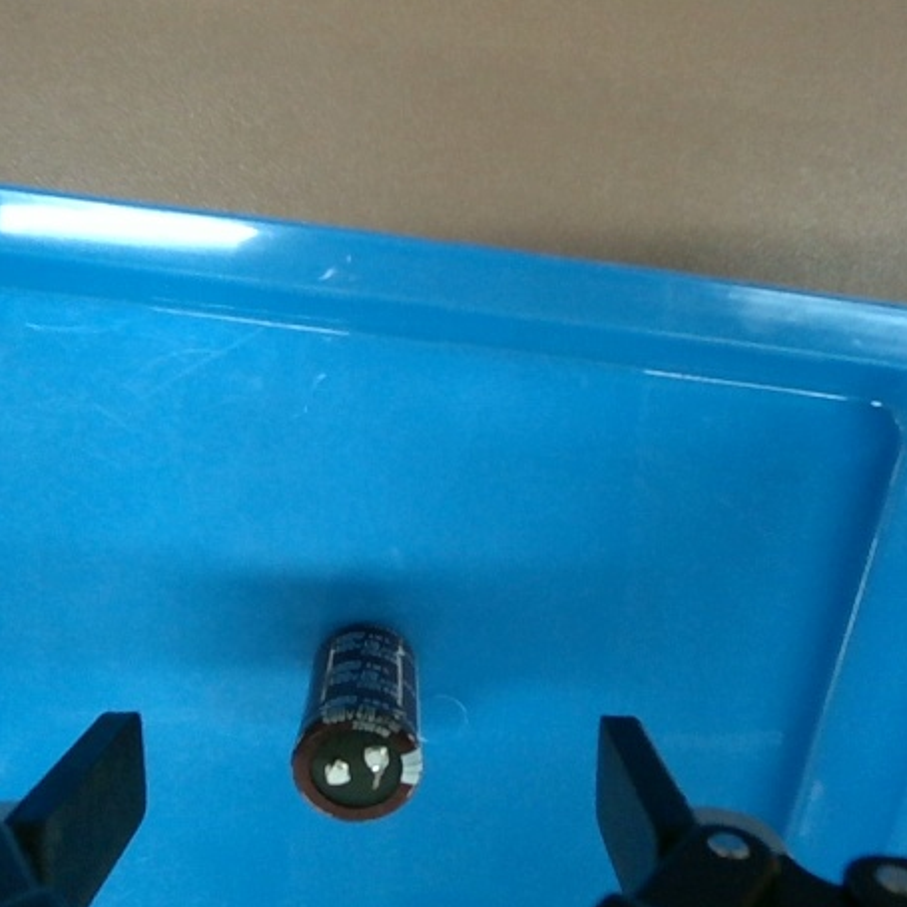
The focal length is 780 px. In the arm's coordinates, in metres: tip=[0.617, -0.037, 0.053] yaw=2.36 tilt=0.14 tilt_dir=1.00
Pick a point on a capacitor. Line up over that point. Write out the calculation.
Capacitor: at (357, 754)
Going straight down, the gripper lands at: (372, 730)
Gap right in the picture ≈ -0.003 m
Gap up in the picture ≈ -0.006 m
Picture right, in the arm's axes = (cos(yaw), sin(yaw)) = (cos(2.36), sin(2.36)) = (-0.710, 0.704)
Picture up, in the arm's axes = (-sin(yaw), cos(yaw)) = (-0.704, -0.710)
Move = gap right · picture right + gap up · picture up = -0.003 · (-0.710, 0.704) + (-0.006) · (-0.704, -0.710) = (0.006, 0.002) m
Target = tip + move = (0.617, -0.037) + (0.006, 0.002) = (0.623, -0.035) m
Distance to move = √(0.006² + 0.002²) = 0.006 m
Lined up to begin with (within 0.02 m)? 0.006 < 0.02, so yes
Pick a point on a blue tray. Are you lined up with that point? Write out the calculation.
Blue tray: at (104, 451)
Going straight down, the gripper lands at: (372, 730)
Gap right in the picture ≈ -0.070 m
Gap up in the picture ≈ 0.058 m
Picture right, in the arm's axes = (cos(yaw), sin(yaw)) = (cos(2.36), sin(2.36)) = (-0.710, 0.704)
Picture up, in the arm's axes = (-sin(yaw), cos(yaw)) = (-0.704, -0.710)
Move = gap right · picture right + gap up · picture up = -0.070 · (-0.710, 0.704) + 0.058 · (-0.704, -0.710) = (0.009, -0.090) m
Target = tip + move = (0.617, -0.037) + (0.009, -0.090) = (0.626, -0.127) m
Distance to move = √(0.009² + (-0.090)²) = 0.090 m
Lined up (within 0.02 m)? 0.090 ≥ 0.02, so no
